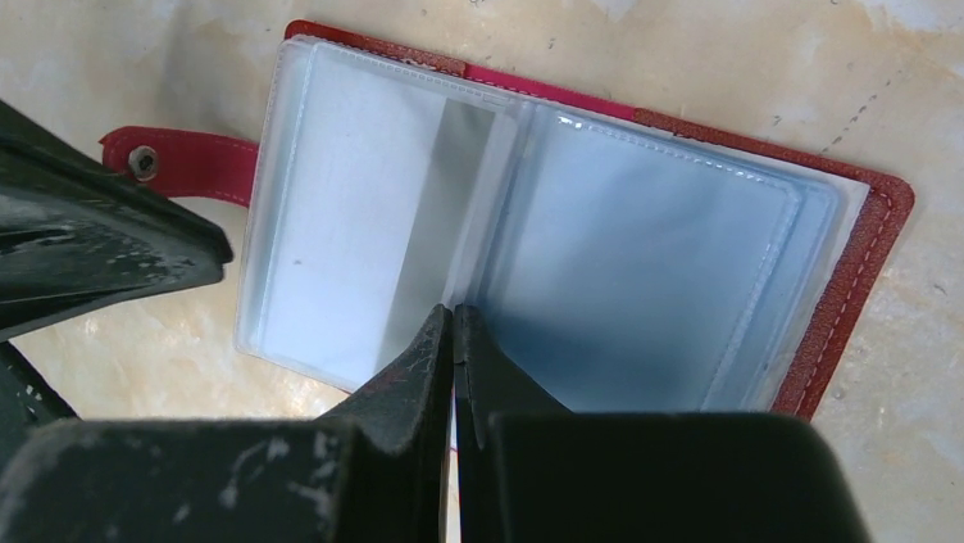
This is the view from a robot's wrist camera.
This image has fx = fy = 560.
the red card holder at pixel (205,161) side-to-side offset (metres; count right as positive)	-0.076
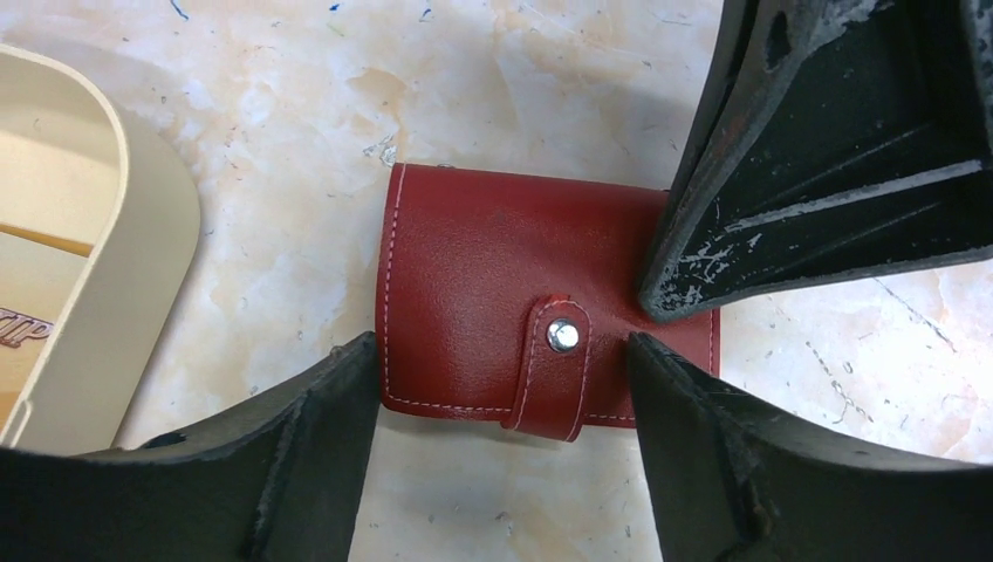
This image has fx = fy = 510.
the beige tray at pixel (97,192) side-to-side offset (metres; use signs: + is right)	-0.136
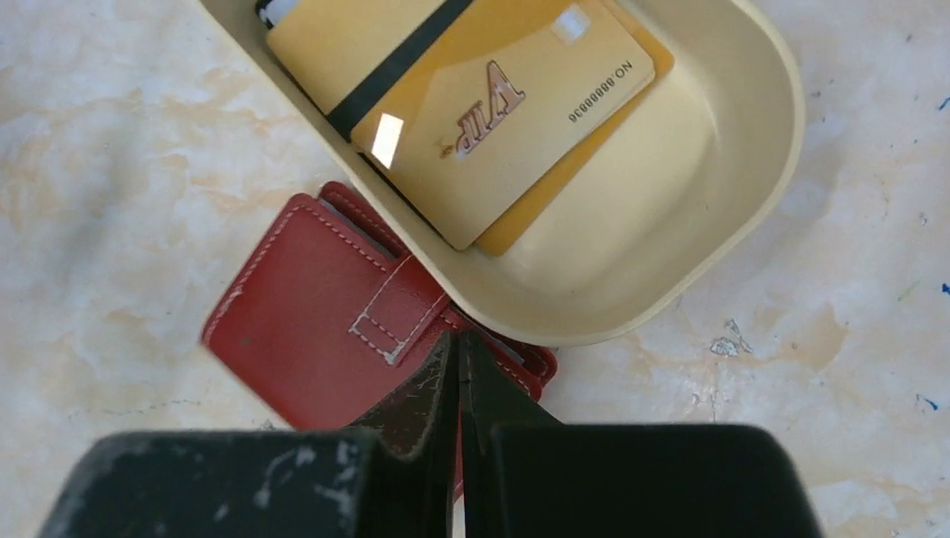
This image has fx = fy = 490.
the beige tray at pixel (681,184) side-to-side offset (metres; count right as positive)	0.071
